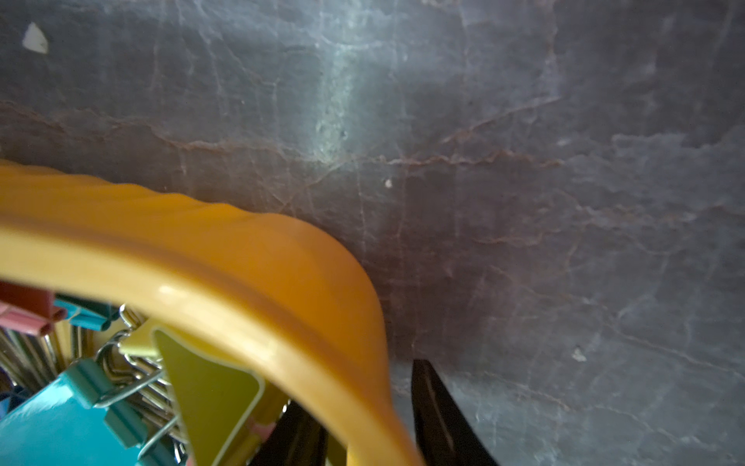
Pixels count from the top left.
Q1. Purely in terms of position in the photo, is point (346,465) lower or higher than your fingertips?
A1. lower

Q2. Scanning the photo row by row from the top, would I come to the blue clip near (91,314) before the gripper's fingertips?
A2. yes

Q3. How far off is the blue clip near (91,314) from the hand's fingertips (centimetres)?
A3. approx. 10.8 cm

